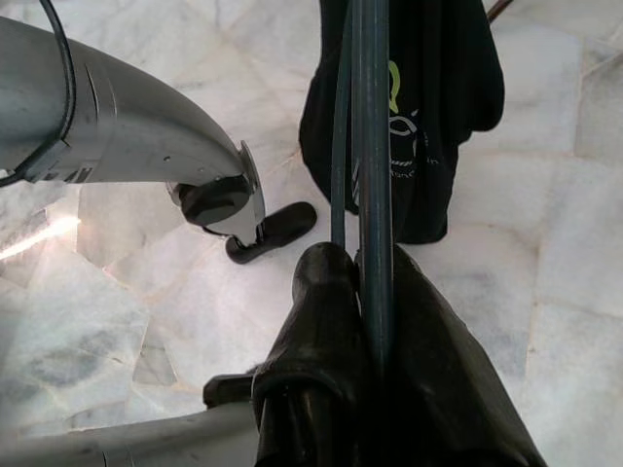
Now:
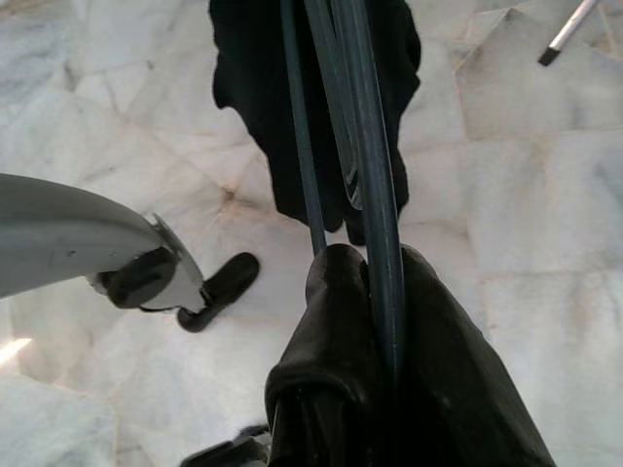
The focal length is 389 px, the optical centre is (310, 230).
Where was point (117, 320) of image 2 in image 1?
[171, 230]
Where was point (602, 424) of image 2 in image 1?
out of view
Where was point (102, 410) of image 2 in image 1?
[139, 305]
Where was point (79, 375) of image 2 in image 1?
[126, 268]
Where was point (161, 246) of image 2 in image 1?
[241, 174]
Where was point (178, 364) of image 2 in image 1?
[215, 287]
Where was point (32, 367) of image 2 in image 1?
[87, 248]
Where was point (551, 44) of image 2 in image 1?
out of view
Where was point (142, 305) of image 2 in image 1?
[206, 226]
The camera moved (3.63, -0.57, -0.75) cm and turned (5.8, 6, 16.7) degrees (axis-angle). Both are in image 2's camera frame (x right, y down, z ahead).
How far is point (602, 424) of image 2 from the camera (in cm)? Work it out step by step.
In image 1: out of view, so can't triangulate
Estimated depth ≈ 59.5 cm
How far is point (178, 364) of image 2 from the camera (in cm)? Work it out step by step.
In image 1: (215, 287)
Lens distortion: small
Corrected for the turn = (215, 287) rotated by (-5.8, -6, -16.7) degrees = (196, 362)
Parallax in x = 196 - 178 = 18 px
Pixels from centre = 196 - 310 = -114 px
Depth = (focal length · move right - pixels from centre · move ahead) / parallax = (389 · 3.63 - (-114) · (-0.75)) / 18 = (1412.07 - 85.5) / 18 = 1326.57 / 18 = 73.7 cm
